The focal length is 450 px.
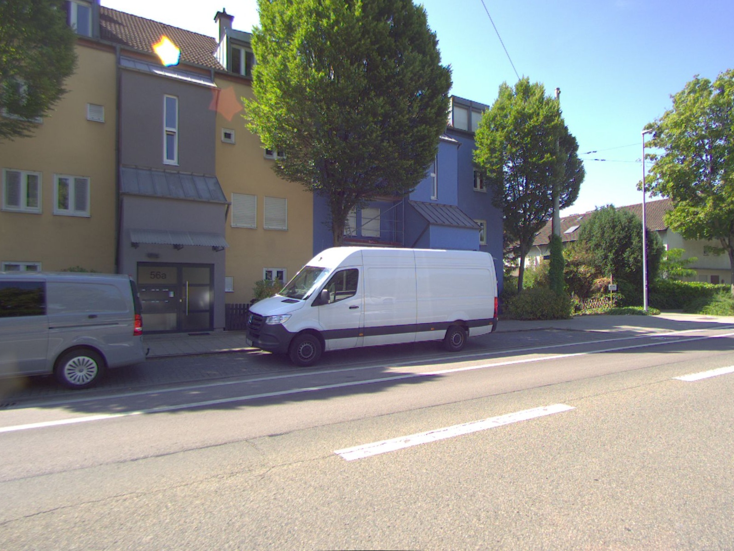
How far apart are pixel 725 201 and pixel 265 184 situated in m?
27.0

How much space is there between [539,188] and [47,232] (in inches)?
778

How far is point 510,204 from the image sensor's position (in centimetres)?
2152

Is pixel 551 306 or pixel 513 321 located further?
pixel 551 306

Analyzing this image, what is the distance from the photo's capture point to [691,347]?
1058cm

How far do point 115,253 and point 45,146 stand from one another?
12.1 feet

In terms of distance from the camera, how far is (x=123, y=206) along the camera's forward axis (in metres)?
13.5

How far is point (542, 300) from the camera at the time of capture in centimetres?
2043

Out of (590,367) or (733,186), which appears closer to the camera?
(590,367)

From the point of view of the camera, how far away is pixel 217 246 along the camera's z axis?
14420 mm

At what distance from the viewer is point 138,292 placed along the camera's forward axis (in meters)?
8.31

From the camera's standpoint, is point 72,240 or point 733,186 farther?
point 733,186

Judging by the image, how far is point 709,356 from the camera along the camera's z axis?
8.88 meters

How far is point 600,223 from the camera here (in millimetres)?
29310

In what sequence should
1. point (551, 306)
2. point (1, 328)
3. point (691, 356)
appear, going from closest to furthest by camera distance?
1. point (1, 328)
2. point (691, 356)
3. point (551, 306)

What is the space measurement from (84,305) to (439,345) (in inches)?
325

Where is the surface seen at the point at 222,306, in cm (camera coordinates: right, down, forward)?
(-460, 96, 1448)

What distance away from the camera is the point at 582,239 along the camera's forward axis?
30.4 metres

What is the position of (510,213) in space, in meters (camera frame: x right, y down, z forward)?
(6.99, -2.88, 21.92)

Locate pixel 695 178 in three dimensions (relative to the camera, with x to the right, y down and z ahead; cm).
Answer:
(2214, -628, 3008)

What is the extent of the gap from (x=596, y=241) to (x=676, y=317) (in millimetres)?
9121

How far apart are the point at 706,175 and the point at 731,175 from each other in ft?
11.5

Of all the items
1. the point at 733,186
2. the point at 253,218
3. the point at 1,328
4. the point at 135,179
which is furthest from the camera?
the point at 733,186
